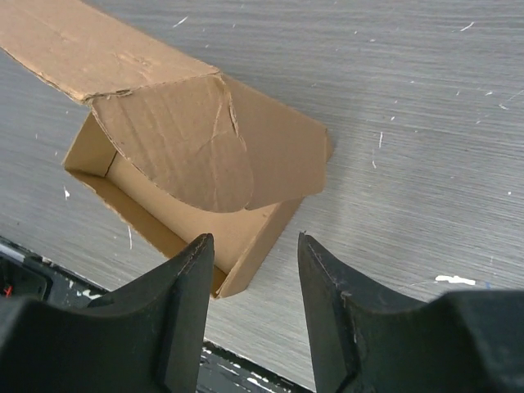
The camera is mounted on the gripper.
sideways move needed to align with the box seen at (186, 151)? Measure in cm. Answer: 3 cm to the left.
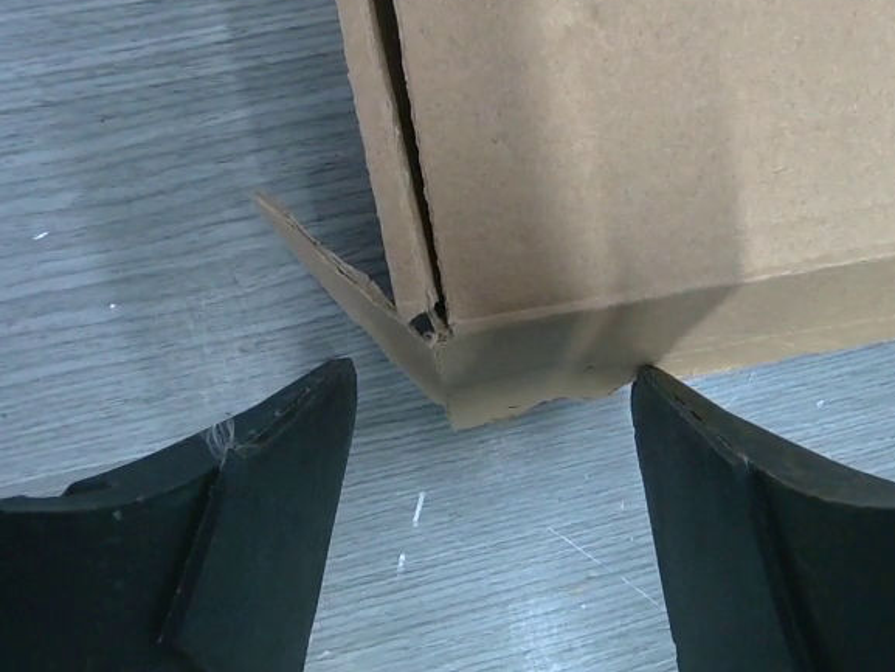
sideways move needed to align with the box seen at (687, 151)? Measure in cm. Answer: 3 cm to the right.
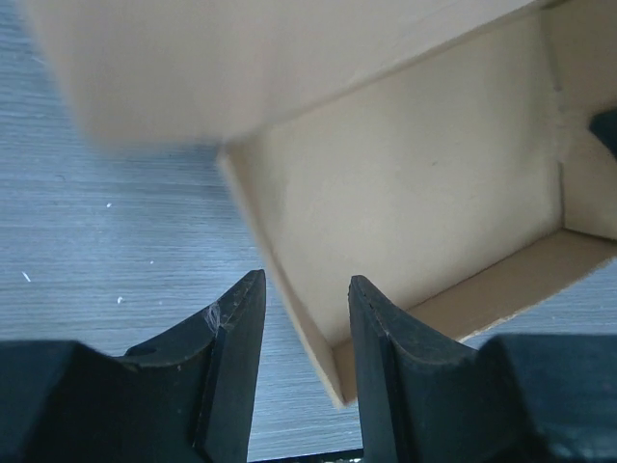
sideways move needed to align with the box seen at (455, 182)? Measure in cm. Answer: 11 cm to the right.
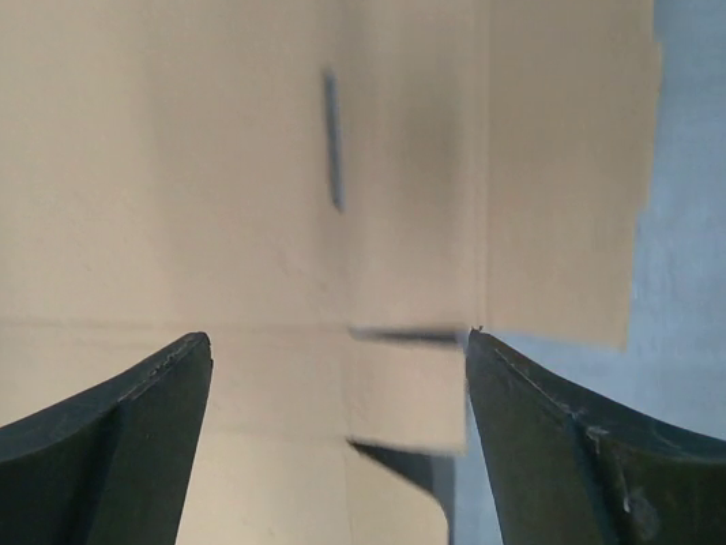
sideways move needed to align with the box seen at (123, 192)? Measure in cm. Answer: 11 cm to the left.
